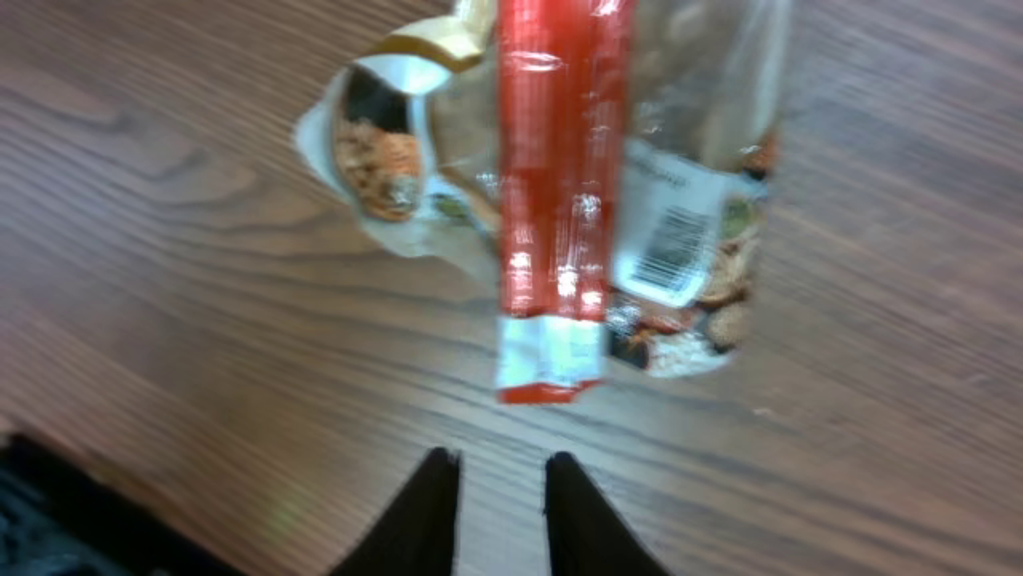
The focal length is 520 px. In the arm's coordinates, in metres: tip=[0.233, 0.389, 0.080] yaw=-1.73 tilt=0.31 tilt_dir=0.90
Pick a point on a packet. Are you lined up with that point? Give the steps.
Packet: at (676, 200)
Where the gripper would land: (558, 361)
Gap right in the picture ≈ 0.027 m
Gap up in the picture ≈ 0.045 m
Picture right, in the arm's axes = (cos(yaw), sin(yaw)) = (cos(-1.73), sin(-1.73)) = (-0.159, -0.987)
Picture up, in the arm's axes = (-sin(yaw), cos(yaw)) = (0.987, -0.159)
Move = gap right · picture right + gap up · picture up = 0.027 · (-0.159, -0.987) + 0.045 · (0.987, -0.159) = (0.040, -0.034) m
New position = tip + move = (0.233, 0.389) + (0.040, -0.034) = (0.273, 0.355) m
Length of the move = √(0.040² + (-0.034)²) = 0.052 m
Lined up (within 0.02 m)? 0.052 ≥ 0.02, so no
